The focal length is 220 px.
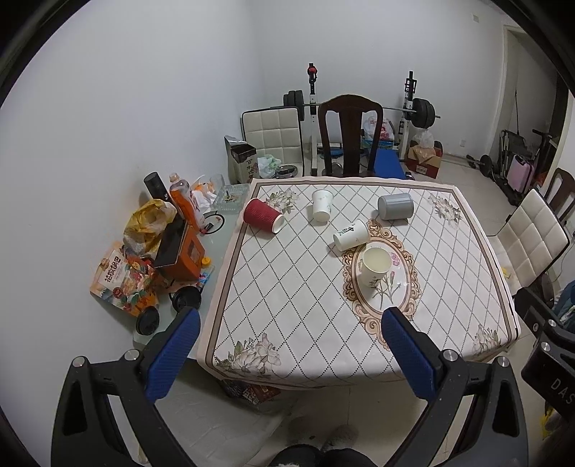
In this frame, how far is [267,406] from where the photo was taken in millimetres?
593

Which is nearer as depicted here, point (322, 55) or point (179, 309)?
point (179, 309)

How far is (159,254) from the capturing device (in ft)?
1.69

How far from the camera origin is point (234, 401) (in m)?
0.57

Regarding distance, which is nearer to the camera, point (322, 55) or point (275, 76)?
point (322, 55)

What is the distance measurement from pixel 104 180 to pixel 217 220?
1.399ft

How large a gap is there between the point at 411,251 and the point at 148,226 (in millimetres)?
765

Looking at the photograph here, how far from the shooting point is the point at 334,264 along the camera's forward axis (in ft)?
1.94

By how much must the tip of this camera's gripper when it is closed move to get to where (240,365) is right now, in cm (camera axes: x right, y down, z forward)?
(-10.9, 24.3, 30.6)

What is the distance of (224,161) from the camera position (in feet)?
3.86

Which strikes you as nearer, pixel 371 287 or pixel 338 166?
pixel 371 287

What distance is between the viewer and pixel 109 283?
42.1 centimetres

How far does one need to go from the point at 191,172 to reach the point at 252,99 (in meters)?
1.14

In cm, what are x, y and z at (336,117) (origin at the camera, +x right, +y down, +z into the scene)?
(52.2, -138.1, 210.8)

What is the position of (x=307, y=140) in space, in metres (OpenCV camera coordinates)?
(0.206, -1.167, 2.335)

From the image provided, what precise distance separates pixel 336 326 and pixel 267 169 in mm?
1132

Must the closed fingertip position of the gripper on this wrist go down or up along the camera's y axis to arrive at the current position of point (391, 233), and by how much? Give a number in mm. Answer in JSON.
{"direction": "up", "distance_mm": 65}

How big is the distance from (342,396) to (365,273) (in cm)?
81.7

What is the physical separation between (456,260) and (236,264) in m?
0.67

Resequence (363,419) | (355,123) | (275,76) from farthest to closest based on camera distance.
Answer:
(275,76) → (355,123) → (363,419)

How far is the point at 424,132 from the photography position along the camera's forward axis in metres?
1.74

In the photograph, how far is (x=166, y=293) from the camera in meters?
0.58

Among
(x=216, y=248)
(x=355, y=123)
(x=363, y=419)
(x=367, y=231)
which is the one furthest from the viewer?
(x=355, y=123)

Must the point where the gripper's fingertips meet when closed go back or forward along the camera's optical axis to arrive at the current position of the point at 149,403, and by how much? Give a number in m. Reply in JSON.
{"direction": "back", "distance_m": 0.085}

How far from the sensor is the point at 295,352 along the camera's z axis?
44.8 cm

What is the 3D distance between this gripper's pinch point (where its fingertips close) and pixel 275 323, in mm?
402

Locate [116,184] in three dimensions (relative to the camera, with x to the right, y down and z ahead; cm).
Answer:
(-48.6, -16.4, 46.5)
